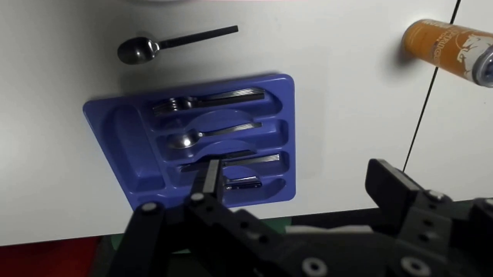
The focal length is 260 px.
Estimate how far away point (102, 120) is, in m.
0.444
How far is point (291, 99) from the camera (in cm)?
43.6
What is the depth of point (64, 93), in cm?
46.0
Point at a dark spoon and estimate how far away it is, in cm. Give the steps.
Pixel: (177, 40)
Edge pixels: (118, 55), (237, 26)
Size in the image = sqrt((237 - 118)**2 + (55 - 26)**2) = 122 px
Actual size ~ 19.1 cm
Distance = focal length * actual size / size in the image = 260 * 19.1 / 122 = 40.7 cm
